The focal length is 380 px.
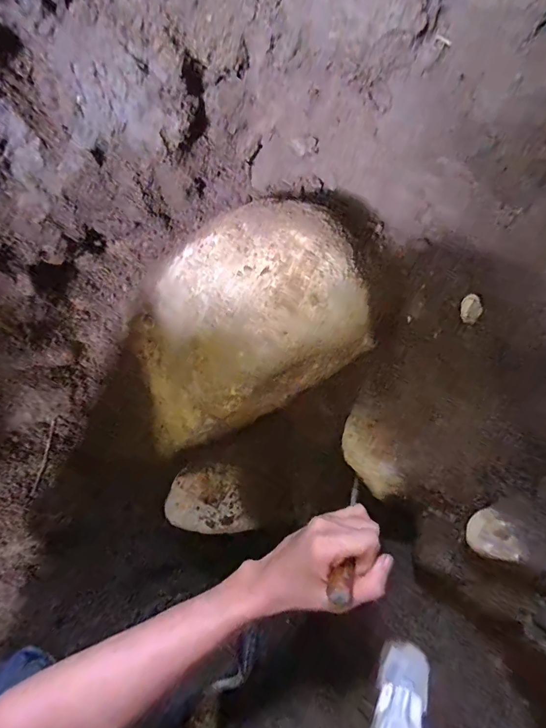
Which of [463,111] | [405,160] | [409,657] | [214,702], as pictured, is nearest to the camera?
[409,657]

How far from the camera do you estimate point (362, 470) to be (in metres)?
0.42

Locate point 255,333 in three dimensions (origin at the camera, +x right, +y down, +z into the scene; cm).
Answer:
(-1.7, -3.0, 37.0)

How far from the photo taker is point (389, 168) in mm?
422

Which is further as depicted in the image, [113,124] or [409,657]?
[113,124]

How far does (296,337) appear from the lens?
365 mm

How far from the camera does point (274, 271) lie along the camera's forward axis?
366mm

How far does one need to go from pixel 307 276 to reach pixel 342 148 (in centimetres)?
17.4

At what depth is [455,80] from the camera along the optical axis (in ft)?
1.15

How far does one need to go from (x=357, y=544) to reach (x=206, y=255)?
31.9 cm

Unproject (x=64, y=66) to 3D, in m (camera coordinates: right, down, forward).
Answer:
(-0.184, -0.263, 0.339)

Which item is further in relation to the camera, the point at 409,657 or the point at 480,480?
the point at 480,480

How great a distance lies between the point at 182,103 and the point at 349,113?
0.17m

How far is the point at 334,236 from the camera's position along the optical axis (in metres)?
0.38

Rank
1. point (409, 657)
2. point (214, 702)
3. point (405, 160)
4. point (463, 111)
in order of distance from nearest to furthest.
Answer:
point (409, 657) → point (463, 111) → point (405, 160) → point (214, 702)

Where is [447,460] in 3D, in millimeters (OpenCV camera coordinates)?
(180, 99, 394)

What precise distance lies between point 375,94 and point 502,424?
34.5 cm

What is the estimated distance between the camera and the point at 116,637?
32.9 cm

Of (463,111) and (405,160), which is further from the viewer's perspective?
(405,160)

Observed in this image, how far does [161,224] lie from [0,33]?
21.2 cm

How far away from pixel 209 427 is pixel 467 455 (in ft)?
0.93

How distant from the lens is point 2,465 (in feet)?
1.57

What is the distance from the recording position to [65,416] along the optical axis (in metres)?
0.52
